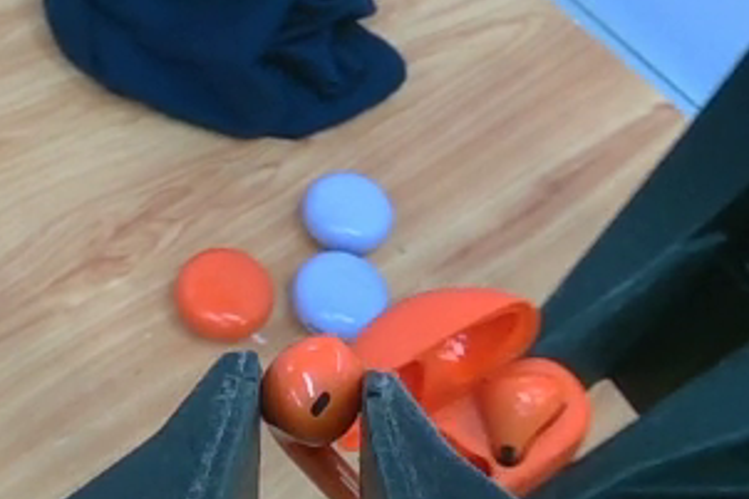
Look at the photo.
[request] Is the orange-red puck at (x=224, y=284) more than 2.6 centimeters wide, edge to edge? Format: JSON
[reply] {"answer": true}
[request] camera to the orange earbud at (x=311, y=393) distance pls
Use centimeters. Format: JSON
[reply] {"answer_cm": 13.8}
